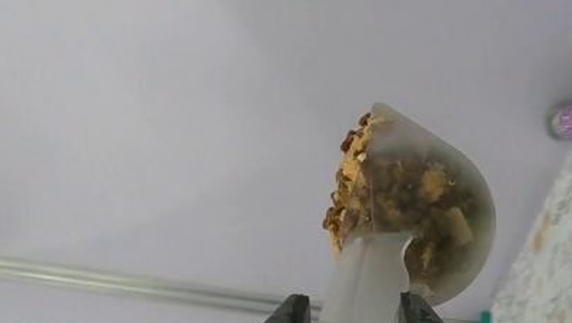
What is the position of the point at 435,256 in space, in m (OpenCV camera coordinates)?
(0.046, 0.029, 0.187)

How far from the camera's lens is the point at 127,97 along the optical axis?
88.0 cm

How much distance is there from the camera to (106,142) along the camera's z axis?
94.1 cm

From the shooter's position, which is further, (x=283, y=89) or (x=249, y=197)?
(x=249, y=197)

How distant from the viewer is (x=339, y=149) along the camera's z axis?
0.88 metres

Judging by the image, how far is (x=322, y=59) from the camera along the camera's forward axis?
2.584 feet

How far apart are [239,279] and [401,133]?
3.112ft

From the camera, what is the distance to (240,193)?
3.180ft

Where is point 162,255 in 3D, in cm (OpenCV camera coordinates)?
(-21.3, 16.5, 110.0)

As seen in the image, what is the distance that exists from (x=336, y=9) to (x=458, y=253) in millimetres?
587

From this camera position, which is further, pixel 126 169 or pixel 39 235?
pixel 39 235

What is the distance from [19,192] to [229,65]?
0.46 m

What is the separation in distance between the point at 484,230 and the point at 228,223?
841 millimetres

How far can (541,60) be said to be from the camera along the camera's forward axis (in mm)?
734

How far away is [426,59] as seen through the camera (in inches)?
30.00

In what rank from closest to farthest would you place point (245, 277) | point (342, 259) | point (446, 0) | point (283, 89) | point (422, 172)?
point (342, 259) → point (422, 172) → point (446, 0) → point (283, 89) → point (245, 277)

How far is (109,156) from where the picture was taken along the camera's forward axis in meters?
0.96

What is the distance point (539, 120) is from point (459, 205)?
0.66 m

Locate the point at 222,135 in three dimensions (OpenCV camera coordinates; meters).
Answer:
(-0.087, -0.035, 0.896)

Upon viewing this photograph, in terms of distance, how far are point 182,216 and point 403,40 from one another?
47.5 cm

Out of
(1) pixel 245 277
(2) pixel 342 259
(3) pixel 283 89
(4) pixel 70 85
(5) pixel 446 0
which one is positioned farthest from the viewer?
(1) pixel 245 277

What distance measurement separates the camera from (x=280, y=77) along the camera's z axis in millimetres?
815

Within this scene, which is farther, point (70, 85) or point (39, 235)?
point (39, 235)
